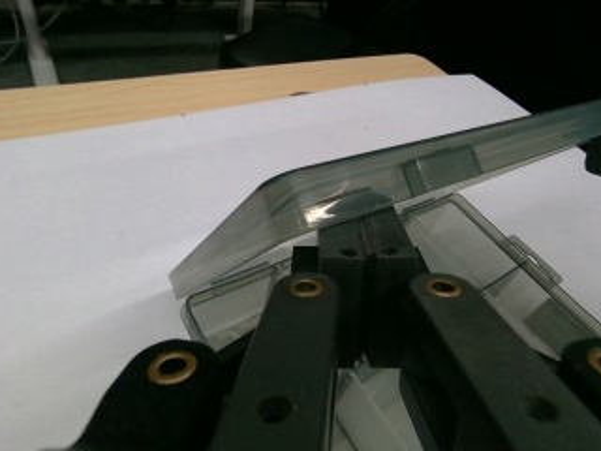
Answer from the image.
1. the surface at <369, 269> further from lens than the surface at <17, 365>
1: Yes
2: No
2
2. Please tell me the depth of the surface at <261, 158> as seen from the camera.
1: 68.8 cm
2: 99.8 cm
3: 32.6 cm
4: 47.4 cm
3
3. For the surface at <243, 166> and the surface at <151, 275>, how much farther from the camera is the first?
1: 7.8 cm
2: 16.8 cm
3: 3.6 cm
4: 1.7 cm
1
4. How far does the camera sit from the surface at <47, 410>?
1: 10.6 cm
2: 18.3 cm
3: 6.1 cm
2
